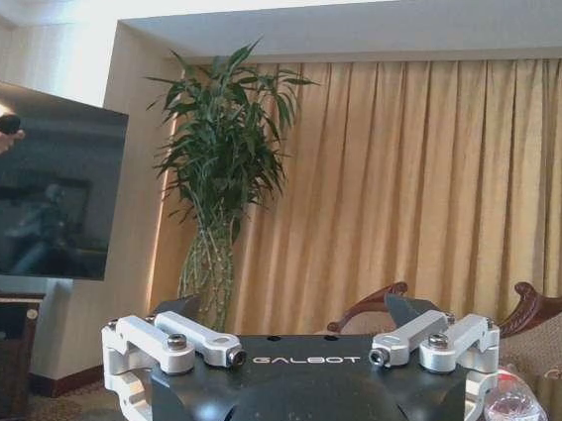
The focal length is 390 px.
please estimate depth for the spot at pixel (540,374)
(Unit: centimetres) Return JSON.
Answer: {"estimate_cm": 158}
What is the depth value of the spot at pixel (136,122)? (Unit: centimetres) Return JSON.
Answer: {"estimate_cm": 262}
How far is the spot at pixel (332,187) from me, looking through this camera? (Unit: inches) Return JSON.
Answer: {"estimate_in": 106}
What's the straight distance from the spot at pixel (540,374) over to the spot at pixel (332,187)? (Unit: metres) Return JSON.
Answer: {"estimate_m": 1.55}
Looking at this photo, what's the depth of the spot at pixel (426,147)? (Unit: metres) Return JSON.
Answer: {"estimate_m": 2.57}
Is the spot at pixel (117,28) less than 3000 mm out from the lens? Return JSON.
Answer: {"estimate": true}
